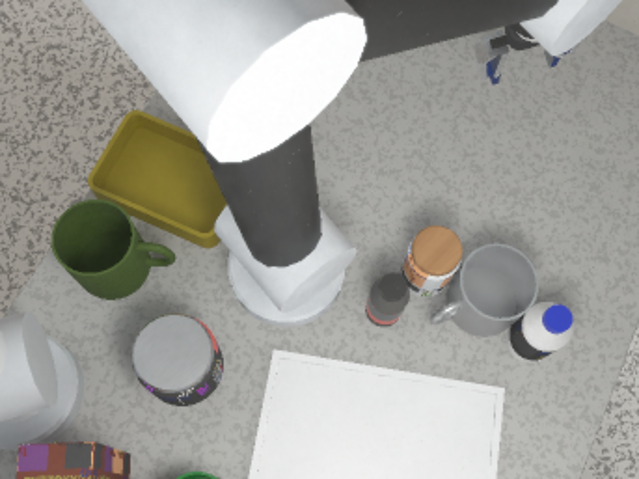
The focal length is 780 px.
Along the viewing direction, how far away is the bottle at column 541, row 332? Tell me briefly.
Somewhere near 83.4 centimetres.
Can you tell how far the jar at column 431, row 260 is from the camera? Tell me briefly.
85.5 centimetres.
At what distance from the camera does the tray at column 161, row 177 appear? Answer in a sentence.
That's 98.1 centimetres.
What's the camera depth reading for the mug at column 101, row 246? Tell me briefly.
About 94.9 centimetres from the camera.
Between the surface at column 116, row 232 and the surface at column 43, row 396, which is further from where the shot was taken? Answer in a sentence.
The surface at column 116, row 232 is deeper.
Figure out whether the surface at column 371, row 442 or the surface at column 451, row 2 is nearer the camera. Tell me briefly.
Should be the surface at column 451, row 2.
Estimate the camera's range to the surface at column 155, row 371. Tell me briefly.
81.0 centimetres or so.
